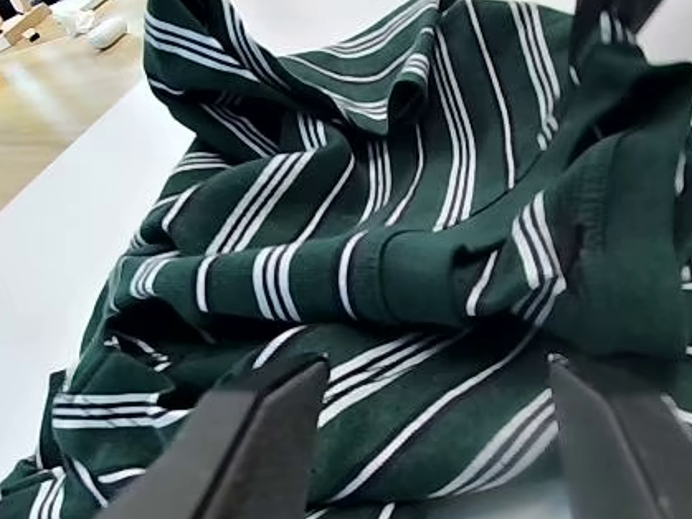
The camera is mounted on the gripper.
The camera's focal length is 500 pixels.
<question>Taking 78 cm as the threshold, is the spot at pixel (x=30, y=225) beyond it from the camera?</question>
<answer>no</answer>
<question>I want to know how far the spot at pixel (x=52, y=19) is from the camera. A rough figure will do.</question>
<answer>97 cm</answer>
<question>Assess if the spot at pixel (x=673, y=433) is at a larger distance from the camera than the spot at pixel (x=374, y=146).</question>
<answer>no</answer>
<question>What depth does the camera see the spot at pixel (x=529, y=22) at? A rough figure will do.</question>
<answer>21 cm</answer>
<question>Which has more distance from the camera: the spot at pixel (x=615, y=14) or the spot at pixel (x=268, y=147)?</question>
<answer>the spot at pixel (x=268, y=147)</answer>
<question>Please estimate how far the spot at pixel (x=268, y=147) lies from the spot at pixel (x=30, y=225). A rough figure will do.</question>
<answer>22 cm</answer>
